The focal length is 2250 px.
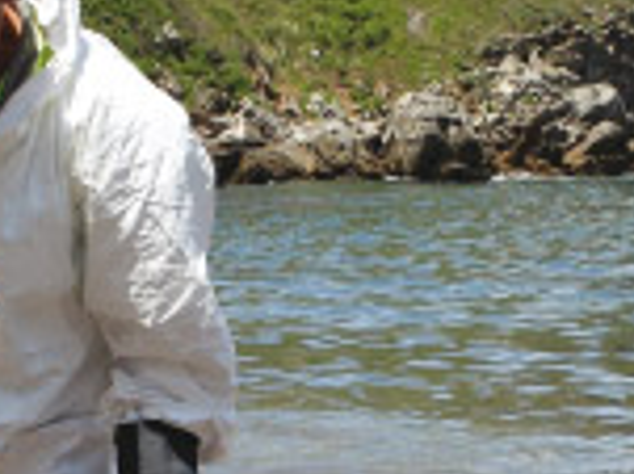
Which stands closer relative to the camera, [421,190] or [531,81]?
[421,190]

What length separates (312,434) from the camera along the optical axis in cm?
1529

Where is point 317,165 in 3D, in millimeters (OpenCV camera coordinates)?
(-43, -2111, 66852)

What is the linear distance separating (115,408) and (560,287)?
26.3 m

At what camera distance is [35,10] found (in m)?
3.20

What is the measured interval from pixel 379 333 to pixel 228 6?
5440 centimetres

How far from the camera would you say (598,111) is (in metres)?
75.7

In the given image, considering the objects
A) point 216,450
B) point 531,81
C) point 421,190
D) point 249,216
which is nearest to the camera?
point 216,450

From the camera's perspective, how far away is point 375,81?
77.7 metres

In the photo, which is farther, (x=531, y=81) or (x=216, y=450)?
(x=531, y=81)

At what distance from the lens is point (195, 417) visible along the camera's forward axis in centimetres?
316

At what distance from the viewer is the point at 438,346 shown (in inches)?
854

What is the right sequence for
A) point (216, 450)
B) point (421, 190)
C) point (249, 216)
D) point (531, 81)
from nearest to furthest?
point (216, 450)
point (249, 216)
point (421, 190)
point (531, 81)

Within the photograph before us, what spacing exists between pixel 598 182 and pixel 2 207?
66.2 meters

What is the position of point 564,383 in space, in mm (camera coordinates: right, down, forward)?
(1991, 1196, 18564)

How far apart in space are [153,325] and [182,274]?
8 centimetres

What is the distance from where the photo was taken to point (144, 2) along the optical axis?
233 ft

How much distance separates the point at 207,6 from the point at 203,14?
1.58 meters

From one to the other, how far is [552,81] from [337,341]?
56.6m

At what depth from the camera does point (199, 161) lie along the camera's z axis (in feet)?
10.6

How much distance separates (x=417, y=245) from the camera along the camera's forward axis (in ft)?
124

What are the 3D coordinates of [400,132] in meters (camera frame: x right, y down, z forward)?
(2.50, -3.19, 69.03)
